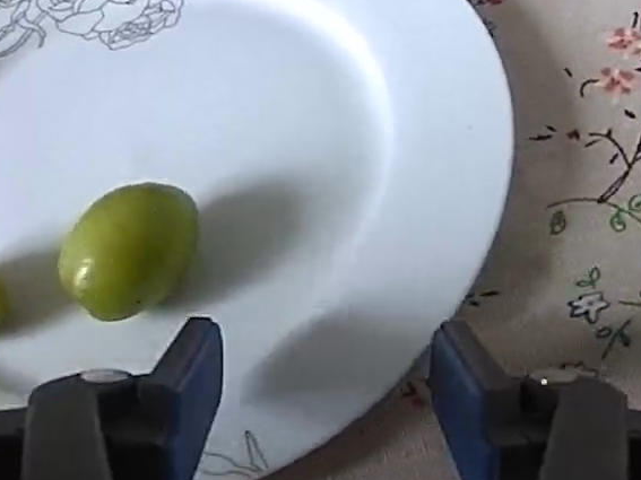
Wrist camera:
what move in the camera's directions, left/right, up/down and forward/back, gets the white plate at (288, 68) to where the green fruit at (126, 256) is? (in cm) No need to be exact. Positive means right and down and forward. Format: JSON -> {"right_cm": -3, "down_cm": 5, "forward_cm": -6}
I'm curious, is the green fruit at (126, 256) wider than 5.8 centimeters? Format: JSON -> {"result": false}
